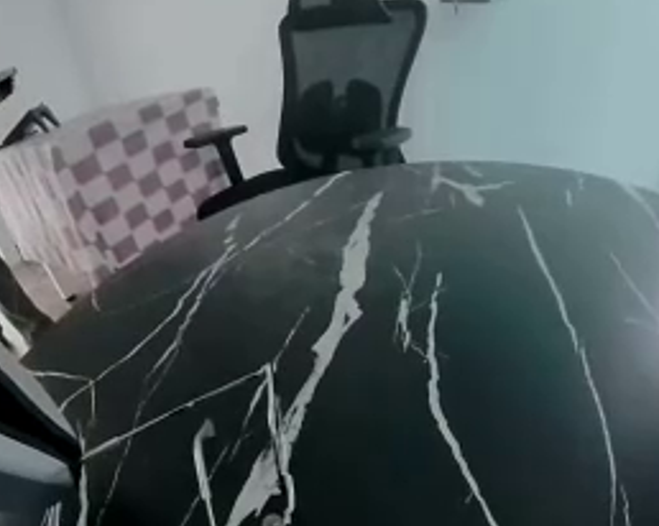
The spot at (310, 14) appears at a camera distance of 128 centimeters.
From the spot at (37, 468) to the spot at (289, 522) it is 10 centimeters.
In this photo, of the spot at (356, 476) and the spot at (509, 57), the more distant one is the spot at (509, 57).
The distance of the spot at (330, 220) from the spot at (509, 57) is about 134 centimeters.
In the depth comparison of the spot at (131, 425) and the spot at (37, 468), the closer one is the spot at (37, 468).
